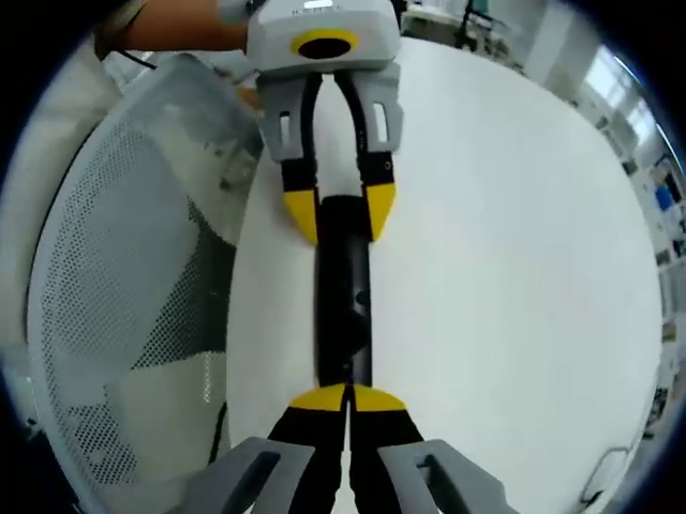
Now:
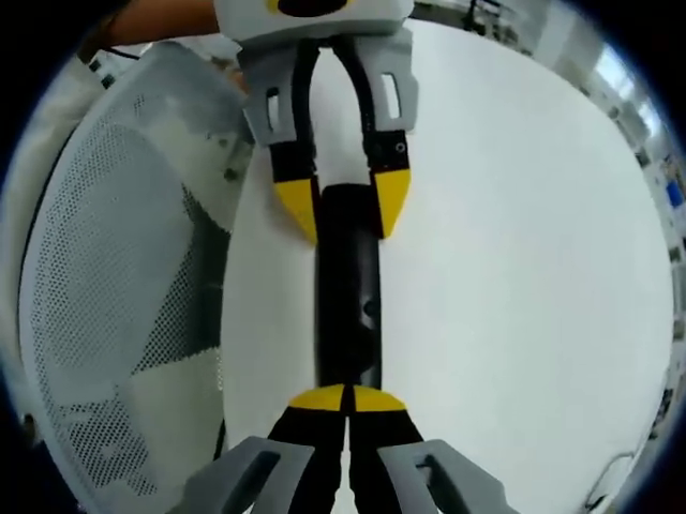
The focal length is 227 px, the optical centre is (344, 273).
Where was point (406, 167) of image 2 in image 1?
[392, 182]
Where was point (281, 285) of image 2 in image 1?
[285, 281]
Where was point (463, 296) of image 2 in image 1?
[444, 292]
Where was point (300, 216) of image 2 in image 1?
[304, 222]
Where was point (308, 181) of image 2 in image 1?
[311, 192]
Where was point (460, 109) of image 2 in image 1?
[446, 128]
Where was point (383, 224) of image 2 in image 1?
[372, 230]
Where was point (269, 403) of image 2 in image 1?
[271, 389]
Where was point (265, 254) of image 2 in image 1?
[271, 255]
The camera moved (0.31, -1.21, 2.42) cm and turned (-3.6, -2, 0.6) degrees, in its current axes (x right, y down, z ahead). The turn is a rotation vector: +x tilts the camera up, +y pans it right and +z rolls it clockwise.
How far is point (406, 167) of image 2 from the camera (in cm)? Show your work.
Same point in image 1: (392, 182)
Lens distortion: too large to triangulate
Depth ~ 11.4 cm
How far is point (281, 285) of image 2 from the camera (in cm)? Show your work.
Same point in image 1: (285, 281)
Lens distortion: small
Without the rotation = (285, 281) rotated by (3.6, 2, -0.6) degrees = (293, 267)
Disparity in y = 267 - 285 = -18 px
Pixels from centre = 267 - 273 = -6 px
Depth = (focal length * move down - pixels from centre * move ahead) / disparity = (227 * (-1.21) - (-6) * 2.42) / (-18) = (-274.67 - (-14.52)) / (-18) = -260.15 / (-18) = 14.5 cm
